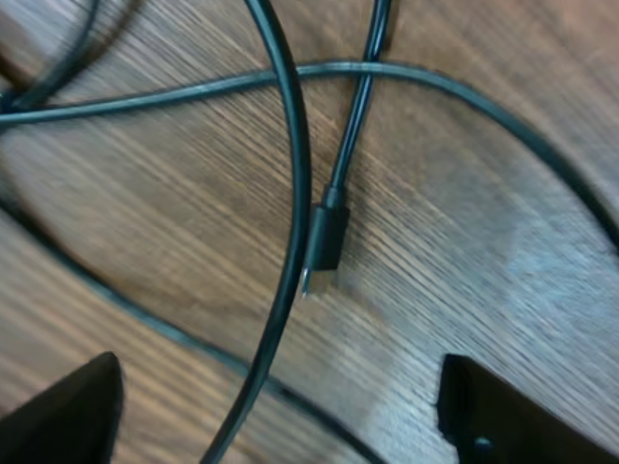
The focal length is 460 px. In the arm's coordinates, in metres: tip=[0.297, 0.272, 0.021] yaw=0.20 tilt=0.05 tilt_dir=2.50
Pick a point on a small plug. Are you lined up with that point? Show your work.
Small plug: pixel (330, 212)
Spot straight below the gripper: (291, 291)
Gap right in the image ≈ 0.009 m
Gap up in the image ≈ 0.025 m
Image right, in the arm's axes = (cos(yaw), sin(yaw)) = (cos(0.20), sin(0.20)) = (0.980, 0.199)
Image up, in the arm's axes = (-sin(yaw), cos(yaw)) = (-0.199, 0.980)
Move = gap right * image right + gap up * image up = 0.009 * (0.980, 0.199) + 0.025 * (-0.199, 0.980) = (0.004, 0.026) m
New position = tip + move = (0.297, 0.272) + (0.004, 0.026) = (0.301, 0.298) m
Length of the move = sqrt(0.004^2 + 0.026^2) = 0.026 m
Lined up (within 0.02 m)? 0.026 >= 0.02, so no
